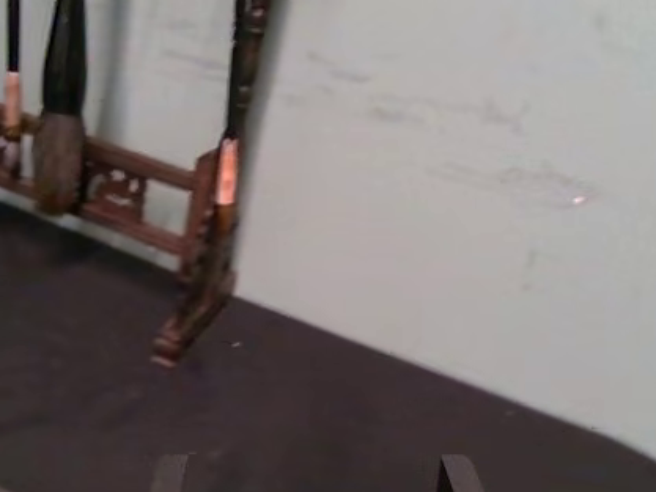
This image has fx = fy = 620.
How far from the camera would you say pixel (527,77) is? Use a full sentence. The estimated depth of pixel (527,77) from the camera is 0.345 m.
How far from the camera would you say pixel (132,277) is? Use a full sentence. The estimated depth of pixel (132,277) from the camera is 0.443 m.
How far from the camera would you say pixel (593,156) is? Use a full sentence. The estimated depth of pixel (593,156) from the camera is 0.350 m.
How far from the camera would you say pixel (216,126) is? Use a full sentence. The estimated depth of pixel (216,126) from the camera is 0.412 m.
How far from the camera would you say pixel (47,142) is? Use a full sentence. The estimated depth of pixel (47,142) from the camera is 0.352 m.
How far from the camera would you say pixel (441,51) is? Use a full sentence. The estimated depth of pixel (441,51) from the camera is 0.353 m.
